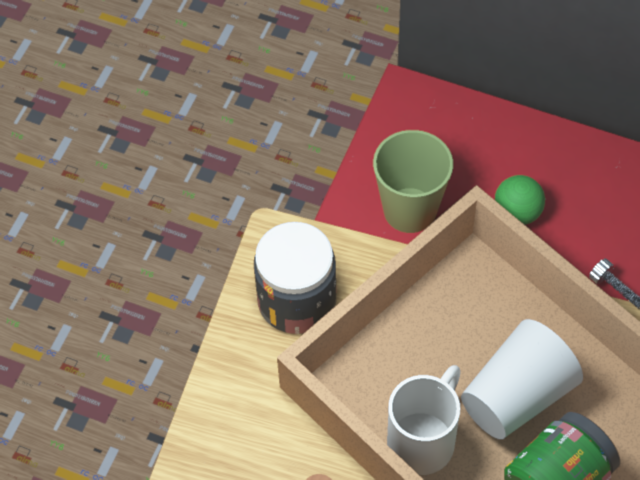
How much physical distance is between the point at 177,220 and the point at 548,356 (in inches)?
54.42

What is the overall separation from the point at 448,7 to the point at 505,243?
12.65 inches

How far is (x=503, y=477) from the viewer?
5.318 ft

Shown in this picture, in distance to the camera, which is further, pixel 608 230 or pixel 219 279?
pixel 219 279

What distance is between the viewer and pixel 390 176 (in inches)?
69.57

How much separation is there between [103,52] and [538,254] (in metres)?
1.59

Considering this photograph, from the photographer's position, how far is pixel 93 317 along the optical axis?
2779mm

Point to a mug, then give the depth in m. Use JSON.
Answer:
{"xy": [424, 418], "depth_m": 1.651}

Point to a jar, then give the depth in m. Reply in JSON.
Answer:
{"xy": [295, 277], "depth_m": 1.627}

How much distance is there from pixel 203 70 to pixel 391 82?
1.22 m

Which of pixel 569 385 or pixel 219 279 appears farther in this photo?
pixel 219 279

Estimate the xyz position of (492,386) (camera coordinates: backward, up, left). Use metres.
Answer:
(-1.588, -0.149, -0.176)

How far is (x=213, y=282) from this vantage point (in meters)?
2.81

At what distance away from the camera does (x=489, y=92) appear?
1.98 metres

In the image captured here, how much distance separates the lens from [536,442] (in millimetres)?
1570

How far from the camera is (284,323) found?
66.44 inches

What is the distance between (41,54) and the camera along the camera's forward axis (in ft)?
10.08

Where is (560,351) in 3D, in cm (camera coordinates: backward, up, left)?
(-159.8, -11.4, -24.6)

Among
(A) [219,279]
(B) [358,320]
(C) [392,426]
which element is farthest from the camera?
(A) [219,279]
